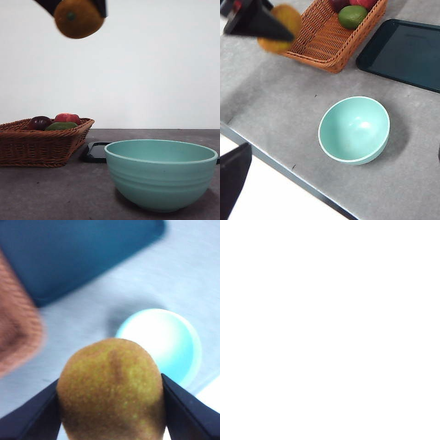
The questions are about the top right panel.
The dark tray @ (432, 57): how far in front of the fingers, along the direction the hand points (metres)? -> 0.394 metres
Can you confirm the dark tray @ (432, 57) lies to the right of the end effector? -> yes
